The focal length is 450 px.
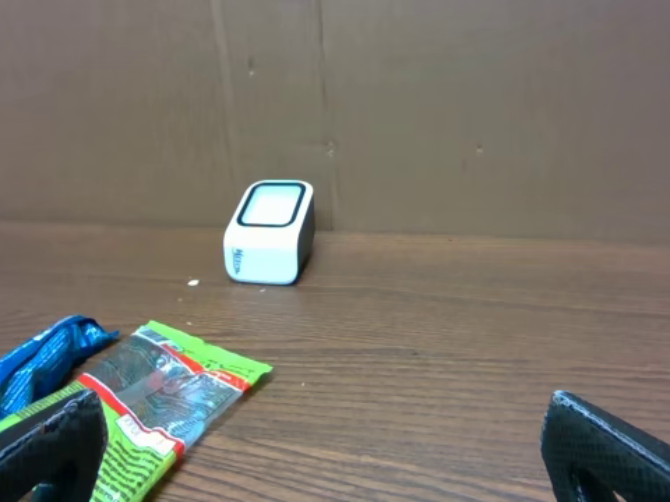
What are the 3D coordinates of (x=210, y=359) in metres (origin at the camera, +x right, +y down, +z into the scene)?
(-0.108, 0.093, 0.386)

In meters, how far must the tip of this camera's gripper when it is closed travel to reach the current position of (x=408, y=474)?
0.233

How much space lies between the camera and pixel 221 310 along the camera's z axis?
0.487m

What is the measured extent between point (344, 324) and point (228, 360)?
122mm

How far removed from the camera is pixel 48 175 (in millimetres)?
754

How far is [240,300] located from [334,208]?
223mm

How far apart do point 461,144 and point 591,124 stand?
149 millimetres

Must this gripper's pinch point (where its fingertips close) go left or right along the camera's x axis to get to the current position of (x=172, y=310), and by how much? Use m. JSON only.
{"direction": "left", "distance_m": 0.176}

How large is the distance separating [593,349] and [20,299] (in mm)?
621

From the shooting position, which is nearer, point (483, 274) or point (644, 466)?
point (644, 466)

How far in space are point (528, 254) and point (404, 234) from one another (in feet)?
0.531

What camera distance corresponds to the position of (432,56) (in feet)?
1.807

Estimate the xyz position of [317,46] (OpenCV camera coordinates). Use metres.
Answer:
(-0.023, -0.261, 0.575)

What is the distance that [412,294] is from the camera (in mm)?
494

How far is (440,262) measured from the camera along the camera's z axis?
1.831ft

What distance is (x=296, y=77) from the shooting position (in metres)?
0.596

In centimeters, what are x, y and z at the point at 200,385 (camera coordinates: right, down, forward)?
(-10.7, 10.7, 35.6)

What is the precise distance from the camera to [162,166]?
697 mm

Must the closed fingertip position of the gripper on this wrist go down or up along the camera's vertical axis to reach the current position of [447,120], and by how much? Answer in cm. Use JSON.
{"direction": "up", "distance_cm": 20.0}

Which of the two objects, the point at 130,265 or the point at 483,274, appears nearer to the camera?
the point at 483,274

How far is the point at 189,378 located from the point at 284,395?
0.078 m

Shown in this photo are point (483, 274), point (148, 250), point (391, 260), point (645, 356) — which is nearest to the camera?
point (645, 356)

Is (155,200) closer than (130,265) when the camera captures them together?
No

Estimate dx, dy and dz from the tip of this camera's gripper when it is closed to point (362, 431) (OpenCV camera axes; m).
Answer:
(0.023, 0.096, 0.234)

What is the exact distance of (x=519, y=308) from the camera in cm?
45.8

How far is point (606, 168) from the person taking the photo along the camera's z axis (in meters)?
0.560

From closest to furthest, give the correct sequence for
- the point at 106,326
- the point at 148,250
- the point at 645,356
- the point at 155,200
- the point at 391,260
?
the point at 645,356, the point at 106,326, the point at 391,260, the point at 148,250, the point at 155,200
